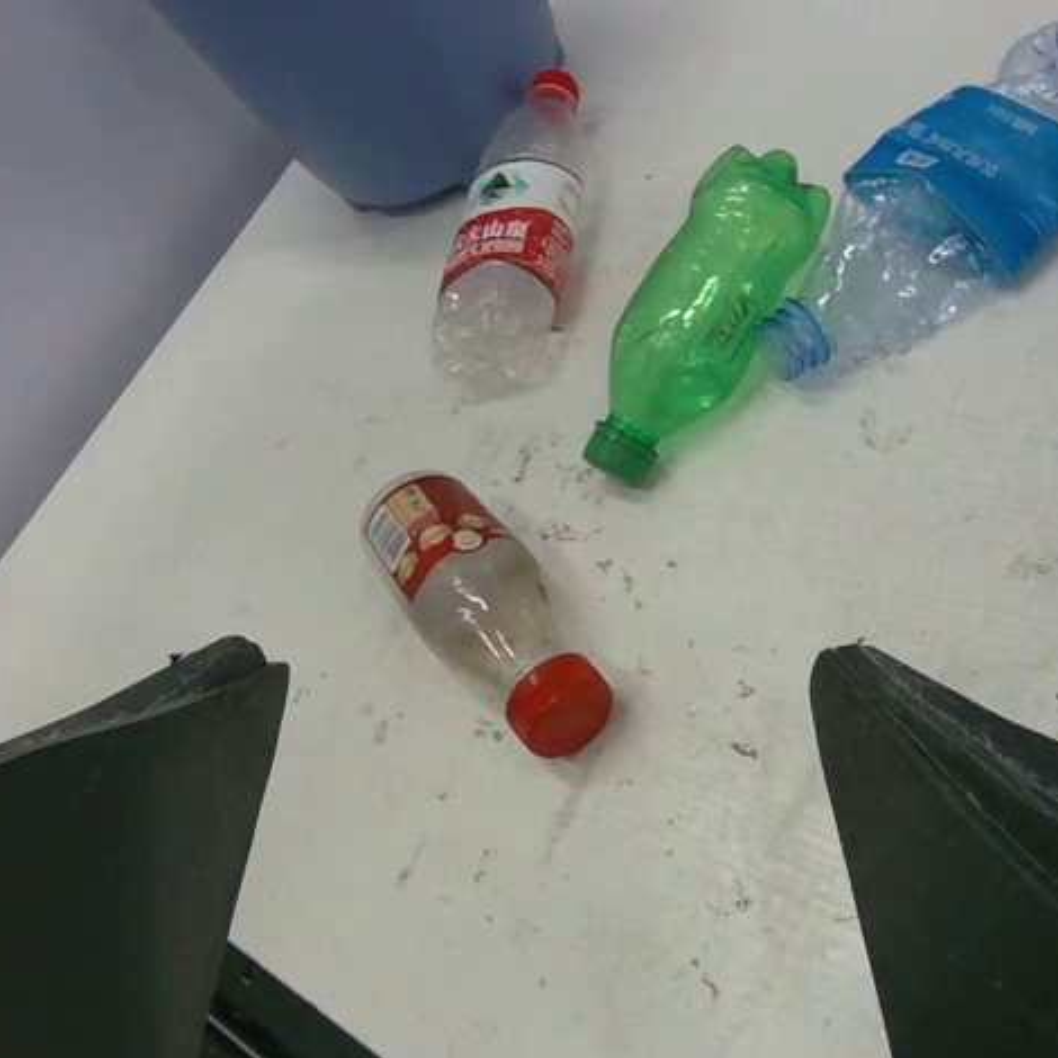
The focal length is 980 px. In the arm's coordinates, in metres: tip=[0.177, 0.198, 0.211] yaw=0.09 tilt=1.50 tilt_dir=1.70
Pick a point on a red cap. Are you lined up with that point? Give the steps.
Red cap: at (559, 703)
Where the gripper would land if lowered vertically: (874, 948)
Error right in the picture ≈ -0.092 m
Error up in the picture ≈ 0.091 m
Picture right, in the arm's axes = (cos(yaw), sin(yaw)) = (cos(0.09), sin(0.09)) = (0.996, 0.090)
Picture up, in the arm's axes = (-sin(yaw), cos(yaw)) = (-0.090, 0.996)
Move = error right × picture right + error up × picture up = -0.092 × (0.996, 0.090) + 0.091 × (-0.090, 0.996) = (-0.100, 0.082) m
Goal = tip + move = (0.177, 0.198) + (-0.100, 0.082) = (0.077, 0.280) m
Length of the move = √((-0.100)² + 0.082²) = 0.129 m
Lined up (within 0.02 m)? 0.129 ≥ 0.02, so no
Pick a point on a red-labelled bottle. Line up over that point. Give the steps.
Red-labelled bottle: at (460, 563)
Where the gripper would land if lowered vertically: (874, 948)
Error right in the picture ≈ -0.129 m
Error up in the picture ≈ 0.156 m
Picture right, in the arm's axes = (cos(yaw), sin(yaw)) = (cos(0.09), sin(0.09)) = (0.996, 0.090)
Picture up, in the arm's axes = (-sin(yaw), cos(yaw)) = (-0.090, 0.996)
Move = error right × picture right + error up × picture up = -0.129 × (0.996, 0.090) + 0.156 × (-0.090, 0.996) = (-0.143, 0.144) m
Goal = tip + move = (0.177, 0.198) + (-0.143, 0.144) = (0.034, 0.342) m
Length of the move = √((-0.143)² + 0.144²) = 0.203 m
Lined up already (within 0.02 m)? 0.203 ≥ 0.02, so no
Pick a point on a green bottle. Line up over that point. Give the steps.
Green bottle: at (732, 259)
Where the gripper would land if lowered vertically: (874, 948)
Error right in the picture ≈ 0.003 m
Error up in the picture ≈ 0.273 m
Picture right, in the arm's axes = (cos(yaw), sin(yaw)) = (cos(0.09), sin(0.09)) = (0.996, 0.090)
Picture up, in the arm's axes = (-sin(yaw), cos(yaw)) = (-0.090, 0.996)
Move = error right × picture right + error up × picture up = 0.003 × (0.996, 0.090) + 0.273 × (-0.090, 0.996) = (-0.022, 0.272) m
Goal = tip + move = (0.177, 0.198) + (-0.022, 0.272) = (0.155, 0.470) m
Length of the move = √((-0.022)² + 0.272²) = 0.273 m
Lined up already (within 0.02 m)? 0.273 ≥ 0.02, so no
